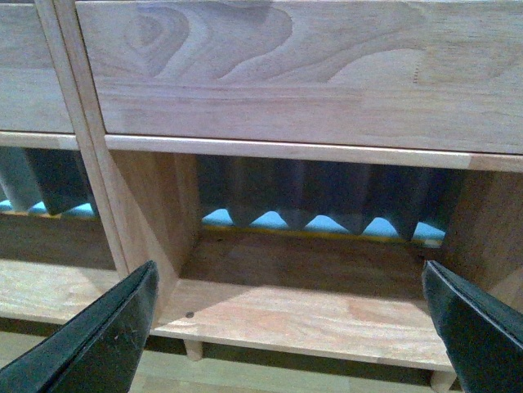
[request] Check the distance from my fingertips to the central uprights at (82, 139). Answer in a sentence.
[reply] The gap from the gripper tips to the central uprights at (82, 139) is around 36.3 centimetres.
